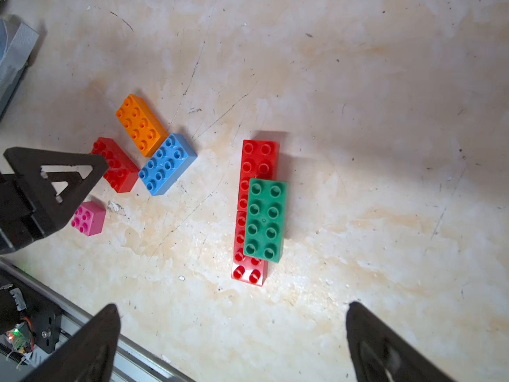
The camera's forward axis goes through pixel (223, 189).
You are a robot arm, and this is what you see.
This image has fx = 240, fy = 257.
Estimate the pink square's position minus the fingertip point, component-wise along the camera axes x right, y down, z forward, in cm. (-18.3, -1.2, 20.8)
